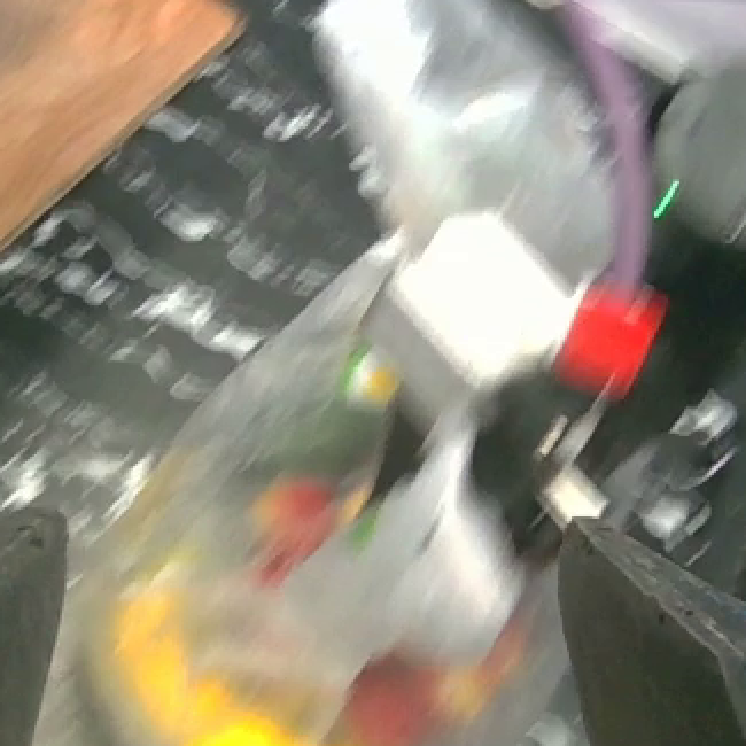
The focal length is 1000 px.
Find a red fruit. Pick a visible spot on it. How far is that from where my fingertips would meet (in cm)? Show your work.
Where the fingertips would meet: at (306, 536), depth: about 14.9 cm
Red fruit: at (391, 719), depth: about 39.7 cm
Forward = object depth - fingertip depth = 39.7 - 14.9 = 24.8 cm
Right of the fingertips: about 3.0 cm
Down from the fingertips: about 10.3 cm
Straight-line distance = sqrt(forward^2 + right^2 + down^2) = sqrt(24.8^2 + 3.0^2 + 10.3^2) = 27.0 cm
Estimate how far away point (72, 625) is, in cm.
44.8
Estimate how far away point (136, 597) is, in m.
0.431
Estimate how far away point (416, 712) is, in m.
0.399
